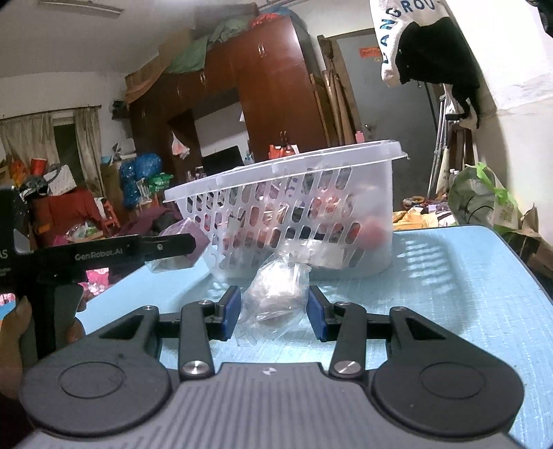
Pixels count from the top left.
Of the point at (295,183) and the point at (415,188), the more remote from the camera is the point at (415,188).
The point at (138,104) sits 3.03 m from the camera.
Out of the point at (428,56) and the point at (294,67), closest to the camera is the point at (428,56).
